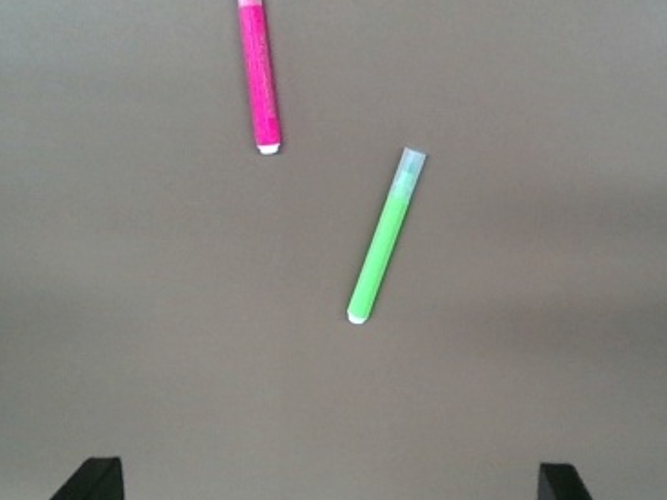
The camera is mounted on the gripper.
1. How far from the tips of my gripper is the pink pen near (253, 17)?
About 0.359m straight-line.
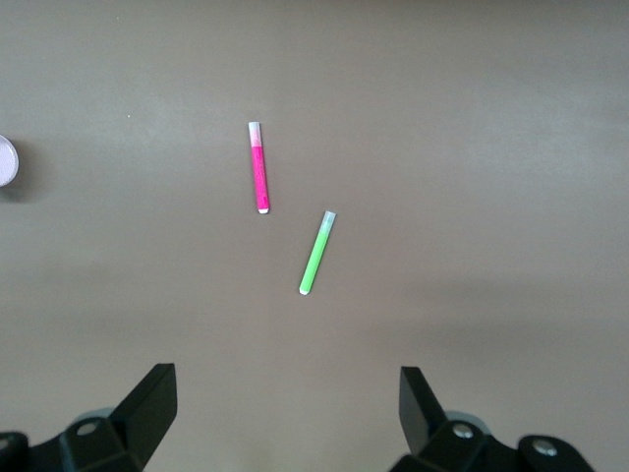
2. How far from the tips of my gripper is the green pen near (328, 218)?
About 0.417m straight-line.
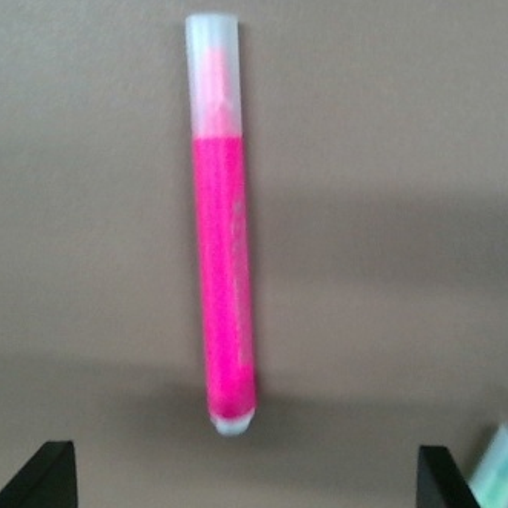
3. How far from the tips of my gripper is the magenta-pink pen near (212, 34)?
About 0.122m straight-line.
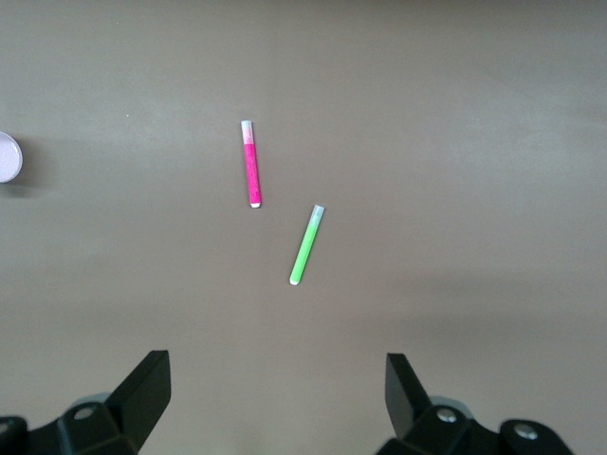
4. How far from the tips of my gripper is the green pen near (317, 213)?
About 0.422m straight-line.
